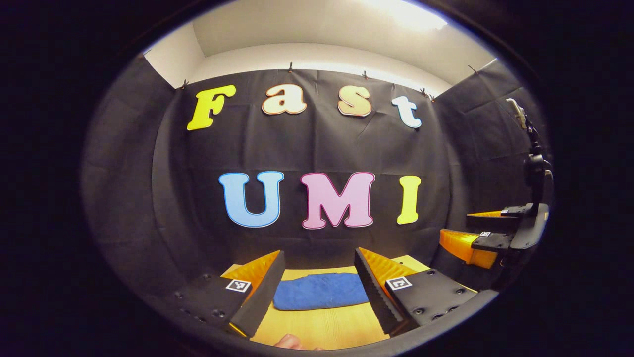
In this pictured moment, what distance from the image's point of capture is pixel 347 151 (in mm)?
767

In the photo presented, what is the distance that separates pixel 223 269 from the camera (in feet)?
2.37

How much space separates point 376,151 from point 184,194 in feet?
3.70

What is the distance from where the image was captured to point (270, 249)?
75.1cm

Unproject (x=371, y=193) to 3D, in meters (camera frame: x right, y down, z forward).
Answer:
(0.279, 0.062, 0.780)

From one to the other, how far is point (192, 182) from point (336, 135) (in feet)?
2.79

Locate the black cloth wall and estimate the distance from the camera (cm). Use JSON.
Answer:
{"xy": [317, 148], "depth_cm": 75.4}

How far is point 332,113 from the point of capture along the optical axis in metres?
0.76

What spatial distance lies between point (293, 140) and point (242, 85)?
557mm

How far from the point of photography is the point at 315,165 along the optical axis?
2.469 feet

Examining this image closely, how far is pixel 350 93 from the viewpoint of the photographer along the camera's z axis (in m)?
0.77

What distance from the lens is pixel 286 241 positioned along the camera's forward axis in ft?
2.49

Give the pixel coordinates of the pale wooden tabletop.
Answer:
(322,327)

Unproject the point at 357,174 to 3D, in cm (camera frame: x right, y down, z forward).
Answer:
(20.0, -4.9, 76.5)

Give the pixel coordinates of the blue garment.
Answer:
(321, 291)

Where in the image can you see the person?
(289, 341)

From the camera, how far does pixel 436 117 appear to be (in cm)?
84.9

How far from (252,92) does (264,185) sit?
0.62 m
